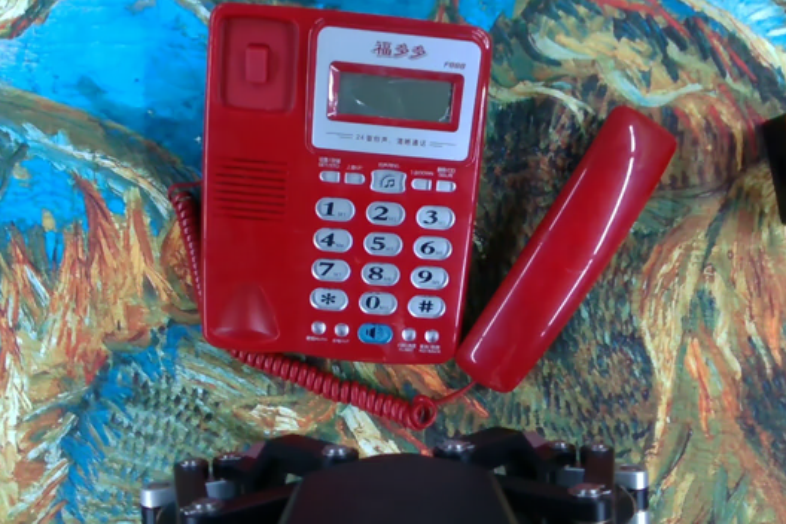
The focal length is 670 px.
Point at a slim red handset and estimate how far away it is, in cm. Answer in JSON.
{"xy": [581, 232], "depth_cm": 40.8}
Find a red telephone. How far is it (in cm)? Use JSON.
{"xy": [329, 246], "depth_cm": 40.0}
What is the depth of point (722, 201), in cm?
43.8
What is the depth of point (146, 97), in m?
0.438
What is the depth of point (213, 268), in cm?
40.3
